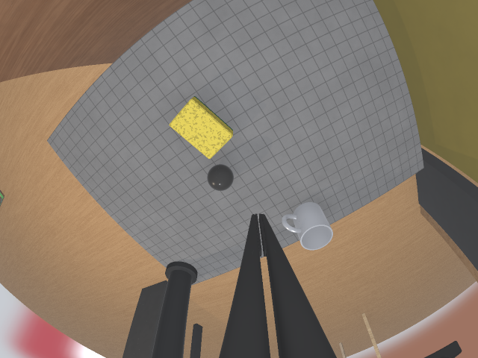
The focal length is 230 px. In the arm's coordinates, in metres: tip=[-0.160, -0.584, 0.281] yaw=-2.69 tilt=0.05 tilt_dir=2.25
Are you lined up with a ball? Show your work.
Ball: pixel (220, 177)
Going straight down, the gripper lands at: (242, 111)
Offset right in the image ≈ -0.042 m
Offset up in the image ≈ -0.106 m
Image right, in the arm's axes = (cos(yaw), sin(yaw)) = (cos(-2.69), sin(-2.69)) = (-0.900, -0.436)
Image up, in the arm's axes = (-sin(yaw), cos(yaw)) = (0.436, -0.900)
Move = offset right × image right + offset up × image up = -0.042 × (-0.900, -0.436) + (-0.106) × (0.436, -0.900) = (-0.008, 0.114) m
Target = tip + move = (-0.160, -0.584) + (-0.008, 0.114) = (-0.168, -0.470) m
Distance to move = √((-0.008)² + 0.114²) = 0.114 m
Lined up (within 0.02 m)? 0.114 ≥ 0.02, so no
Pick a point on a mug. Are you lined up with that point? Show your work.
Mug: pixel (307, 221)
Going straight down, the gripper lands at: (242, 111)
Offset right in the image ≈ 0.125 m
Offset up in the image ≈ -0.206 m
Image right, in the arm's axes = (cos(yaw), sin(yaw)) = (cos(-2.69), sin(-2.69)) = (-0.900, -0.436)
Image up, in the arm's axes = (-sin(yaw), cos(yaw)) = (0.436, -0.900)
Move = offset right × image right + offset up × image up = 0.125 × (-0.900, -0.436) + (-0.206) × (0.436, -0.900) = (-0.202, 0.131) m
Target = tip + move = (-0.160, -0.584) + (-0.202, 0.131) = (-0.362, -0.453) m
Distance to move = √((-0.202)² + 0.131²) = 0.241 m
Lined up (within 0.02 m)? 0.241 ≥ 0.02, so no
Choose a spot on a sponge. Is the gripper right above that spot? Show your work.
Sponge: pixel (202, 127)
Going straight down, the gripper lands at: (242, 111)
Offset right in the image ≈ -0.069 m
Offset up in the image ≈ -0.018 m
Image right, in the arm's axes = (cos(yaw), sin(yaw)) = (cos(-2.69), sin(-2.69)) = (-0.900, -0.436)
Image up, in the arm's axes = (-sin(yaw), cos(yaw)) = (0.436, -0.900)
Move = offset right × image right + offset up × image up = -0.069 × (-0.900, -0.436) + (-0.018) × (0.436, -0.900) = (0.054, 0.046) m
Target = tip + move = (-0.160, -0.584) + (0.054, 0.046) = (-0.106, -0.538) m
Distance to move = √(0.054² + 0.046²) = 0.071 m
Lined up (within 0.02 m)? 0.071 ≥ 0.02, so no
